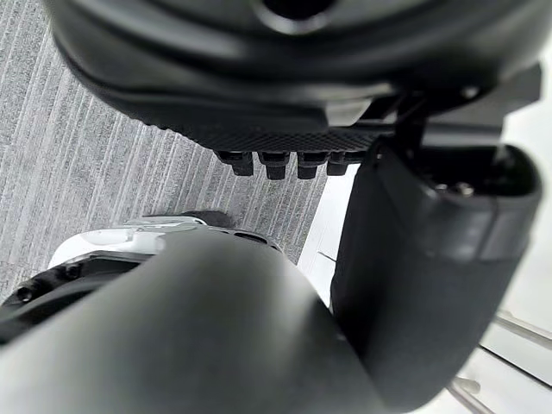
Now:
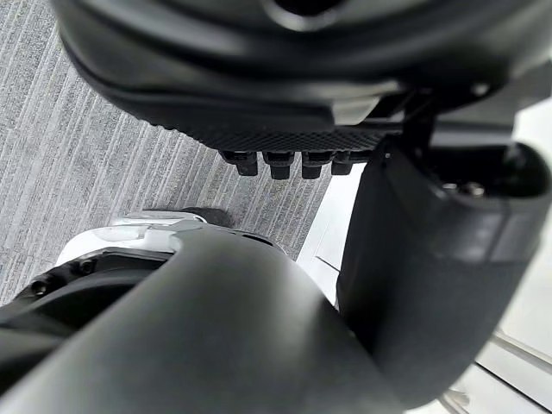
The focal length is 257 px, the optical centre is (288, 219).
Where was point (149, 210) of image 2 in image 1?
[149, 217]
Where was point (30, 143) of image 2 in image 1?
[27, 158]
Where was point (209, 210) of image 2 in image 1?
[208, 213]
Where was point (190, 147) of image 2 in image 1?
[185, 151]
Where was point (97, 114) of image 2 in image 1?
[90, 125]
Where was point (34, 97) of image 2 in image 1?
[27, 113]
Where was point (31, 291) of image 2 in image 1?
[17, 297]
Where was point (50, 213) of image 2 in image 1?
[51, 226]
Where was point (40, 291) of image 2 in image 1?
[26, 298]
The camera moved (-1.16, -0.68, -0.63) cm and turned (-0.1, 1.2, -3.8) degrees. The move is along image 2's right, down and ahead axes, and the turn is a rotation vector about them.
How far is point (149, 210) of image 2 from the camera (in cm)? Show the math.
Same point in image 1: (149, 217)
Lens distortion: small
Without the rotation = (149, 217) rotated by (0.1, -1.2, 3.8) degrees = (142, 207)
Parallax in x = 142 - 149 = -7 px, too small to triangulate
Depth ≈ 55.6 cm
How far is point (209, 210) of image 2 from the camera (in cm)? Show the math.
Same point in image 1: (208, 213)
Lens distortion: small
Without the rotation = (208, 213) rotated by (0.1, -1.2, 3.8) degrees = (203, 207)
Parallax in x = 203 - 209 = -6 px, too small to triangulate
Depth ≈ 58.8 cm
